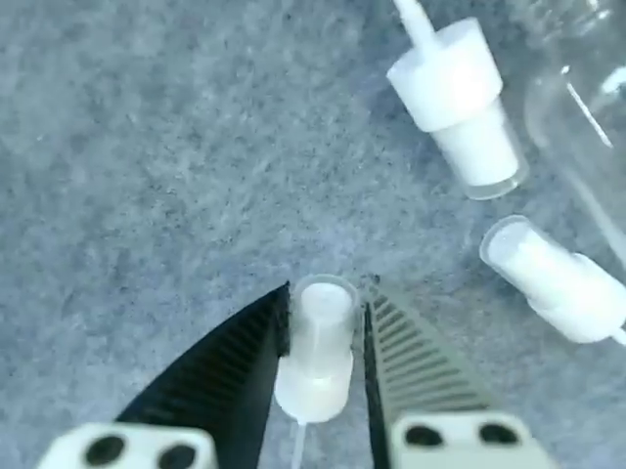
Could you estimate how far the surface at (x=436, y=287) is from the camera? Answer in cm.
14.2 centimetres.
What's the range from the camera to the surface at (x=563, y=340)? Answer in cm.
15.2 centimetres.
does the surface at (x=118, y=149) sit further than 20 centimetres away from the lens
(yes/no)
No.
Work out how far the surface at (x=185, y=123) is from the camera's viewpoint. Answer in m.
0.120 metres.
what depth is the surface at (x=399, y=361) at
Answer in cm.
9.7 centimetres.
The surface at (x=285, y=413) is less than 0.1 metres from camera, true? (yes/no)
No.
